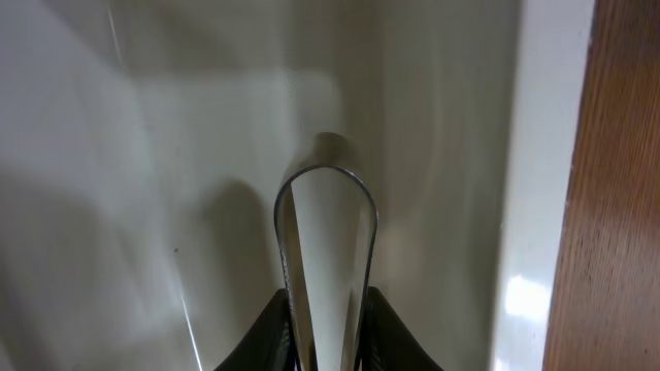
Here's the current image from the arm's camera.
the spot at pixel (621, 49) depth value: 12.6 cm
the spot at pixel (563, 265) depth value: 15.1 cm
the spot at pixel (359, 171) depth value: 11.8 cm
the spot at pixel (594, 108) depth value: 13.1 cm
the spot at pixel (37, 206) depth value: 9.7 cm
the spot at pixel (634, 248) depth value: 15.8 cm
